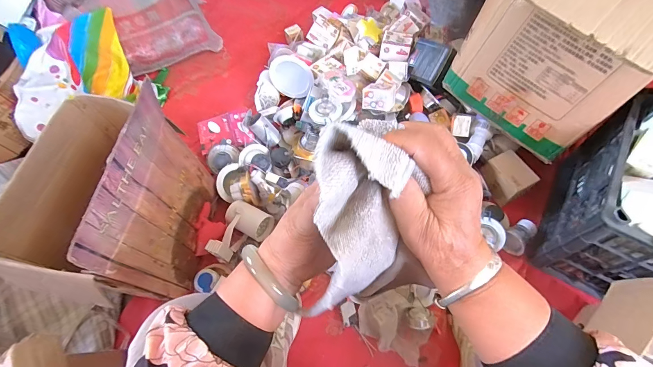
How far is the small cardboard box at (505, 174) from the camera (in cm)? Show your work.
Opposite edges: (492, 199), (533, 170)
Real size ≈ 12.7 cm
Apparent size = √((533 − 492)² + (199 − 170)²) = 50 px
Focal length ≈ 320 px
Distance from the camera = focal length × real size / apparent size = 320 × 12.7 / 50 = 81.3 cm
